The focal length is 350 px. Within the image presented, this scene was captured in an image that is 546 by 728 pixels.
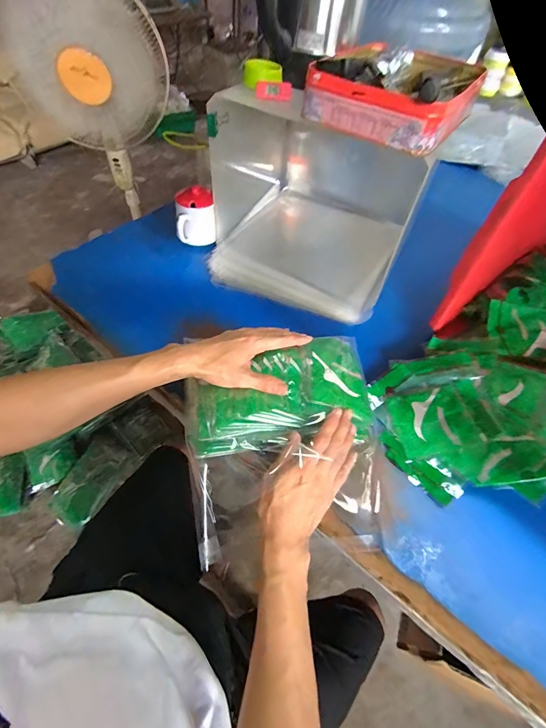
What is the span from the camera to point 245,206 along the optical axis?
2.656 ft

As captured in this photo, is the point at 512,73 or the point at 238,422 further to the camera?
the point at 512,73

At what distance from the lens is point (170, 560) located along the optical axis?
1.888 feet

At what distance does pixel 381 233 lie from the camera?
77.6 cm

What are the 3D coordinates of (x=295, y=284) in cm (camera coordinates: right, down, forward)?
(4.7, -16.3, 71.0)

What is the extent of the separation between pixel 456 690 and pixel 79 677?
3.312ft

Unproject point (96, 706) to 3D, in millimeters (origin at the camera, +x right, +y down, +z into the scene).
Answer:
(-159, 308, 311)

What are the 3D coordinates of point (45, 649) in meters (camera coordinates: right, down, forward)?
(-0.210, 0.264, 0.319)

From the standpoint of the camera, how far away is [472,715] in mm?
856

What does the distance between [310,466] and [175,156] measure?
256.2 centimetres

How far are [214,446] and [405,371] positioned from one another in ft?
1.071

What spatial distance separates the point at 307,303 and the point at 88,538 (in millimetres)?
585

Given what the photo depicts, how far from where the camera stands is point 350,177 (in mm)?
795

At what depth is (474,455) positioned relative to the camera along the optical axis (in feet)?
1.550

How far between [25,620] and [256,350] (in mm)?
366

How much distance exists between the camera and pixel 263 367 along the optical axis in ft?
1.604

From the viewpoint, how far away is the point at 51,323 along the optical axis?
1.417m

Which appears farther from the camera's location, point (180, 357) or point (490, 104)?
point (490, 104)

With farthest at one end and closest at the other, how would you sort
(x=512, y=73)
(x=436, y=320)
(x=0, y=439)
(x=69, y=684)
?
(x=512, y=73)
(x=436, y=320)
(x=0, y=439)
(x=69, y=684)

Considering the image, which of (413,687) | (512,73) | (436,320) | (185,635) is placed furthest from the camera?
(512,73)

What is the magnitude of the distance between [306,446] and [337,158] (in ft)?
2.271

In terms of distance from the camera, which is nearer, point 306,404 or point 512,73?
point 306,404

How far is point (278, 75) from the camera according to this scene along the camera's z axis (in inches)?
21.18
